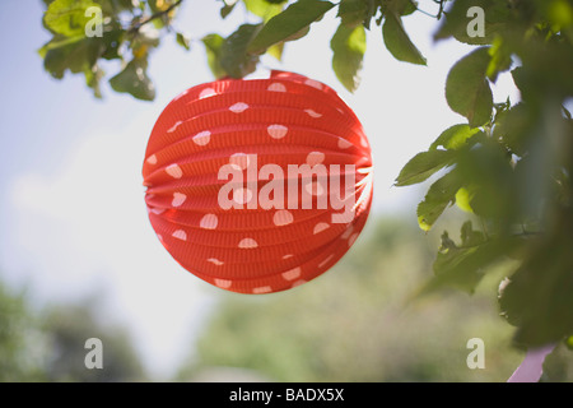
Input: What's the camera's distance to the green leaf at column 467, row 259? Report lengths in inches. Round it. Digits only.
Output: 21
Input: How much more distant from the viewpoint is the spot at column 93, row 33 than the spot at column 243, row 213? Report lengths in inches. Round it. Digits only.
Output: 7
Input: What's the distance to the red paper lantern at column 257, row 181 from the camera position? Report lengths in inches. Round it. Digits only.
Output: 31
Input: how much deeper in the frame is the spot at column 136, row 56 than the spot at column 350, row 123
Report lengths in inches. Round it. Digits only.
Output: 5
Input: In three-dimensional space, how far apart are the red paper lantern at column 257, row 181 and the green leaf at column 467, row 259? Report lengths in inches. Round it. Digits only.
Output: 12
